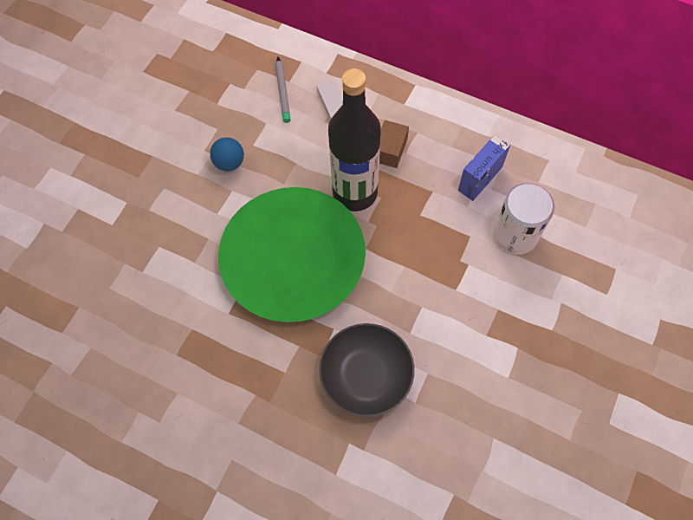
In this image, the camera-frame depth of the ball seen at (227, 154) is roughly 1154 millimeters.
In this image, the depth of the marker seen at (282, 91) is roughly 1248 millimeters.
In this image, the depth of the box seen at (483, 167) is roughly 1113 millimeters.
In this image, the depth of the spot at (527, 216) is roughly 1036 millimeters.
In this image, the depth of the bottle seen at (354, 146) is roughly 991 millimeters.
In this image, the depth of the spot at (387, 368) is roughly 1057 millimeters.
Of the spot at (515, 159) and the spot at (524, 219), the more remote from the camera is the spot at (515, 159).
